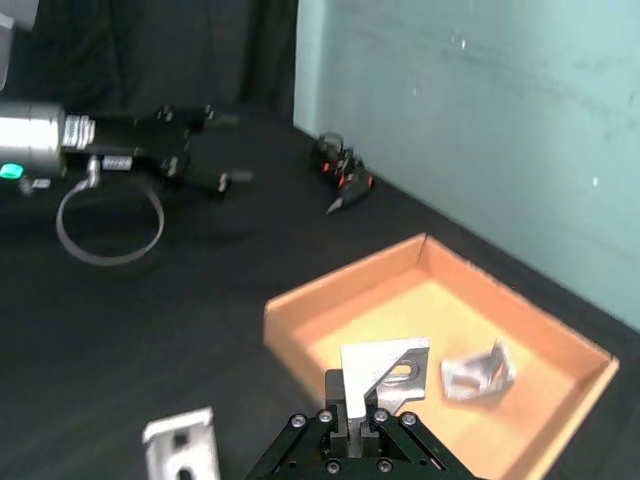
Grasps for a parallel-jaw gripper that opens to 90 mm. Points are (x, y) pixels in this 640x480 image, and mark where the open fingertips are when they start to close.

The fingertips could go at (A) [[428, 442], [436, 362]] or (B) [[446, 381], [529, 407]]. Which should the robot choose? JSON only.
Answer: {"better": "B", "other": "slips"}

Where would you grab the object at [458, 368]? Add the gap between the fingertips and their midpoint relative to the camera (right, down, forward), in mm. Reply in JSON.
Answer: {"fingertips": [[472, 347], [487, 420]], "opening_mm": 66, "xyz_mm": [124, 108, 303]}

